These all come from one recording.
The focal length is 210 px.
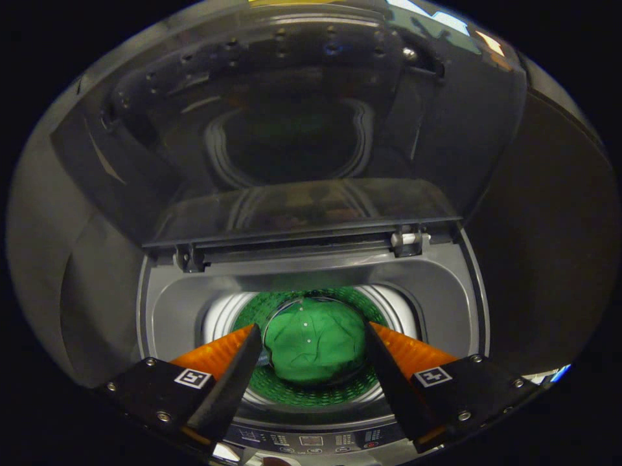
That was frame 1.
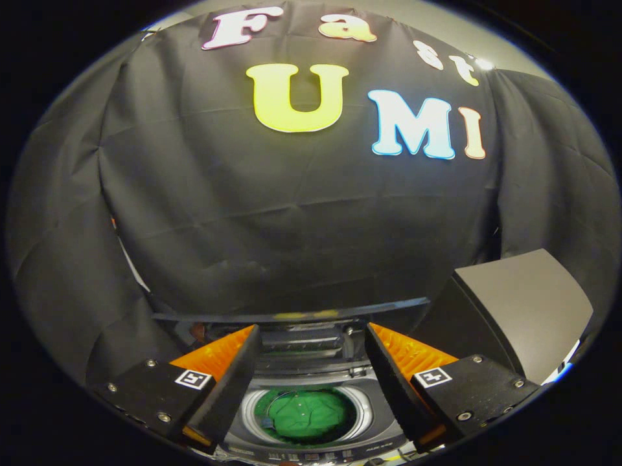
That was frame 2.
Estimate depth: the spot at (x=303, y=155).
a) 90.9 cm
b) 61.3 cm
b
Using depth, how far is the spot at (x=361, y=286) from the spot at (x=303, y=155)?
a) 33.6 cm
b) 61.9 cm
b
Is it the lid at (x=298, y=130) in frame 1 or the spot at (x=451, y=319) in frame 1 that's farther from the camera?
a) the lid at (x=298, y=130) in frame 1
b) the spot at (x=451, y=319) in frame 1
b
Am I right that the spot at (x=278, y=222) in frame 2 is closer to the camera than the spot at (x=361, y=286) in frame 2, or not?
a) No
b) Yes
b
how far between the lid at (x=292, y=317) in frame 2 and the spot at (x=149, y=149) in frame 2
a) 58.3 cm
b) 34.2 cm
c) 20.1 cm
a
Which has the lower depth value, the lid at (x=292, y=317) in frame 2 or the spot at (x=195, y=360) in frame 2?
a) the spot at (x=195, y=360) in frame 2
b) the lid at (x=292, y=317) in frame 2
a
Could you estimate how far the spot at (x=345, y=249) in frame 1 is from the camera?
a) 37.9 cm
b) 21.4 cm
b
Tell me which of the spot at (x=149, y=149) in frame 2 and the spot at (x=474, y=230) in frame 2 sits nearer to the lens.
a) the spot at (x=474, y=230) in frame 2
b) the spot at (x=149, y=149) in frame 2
b
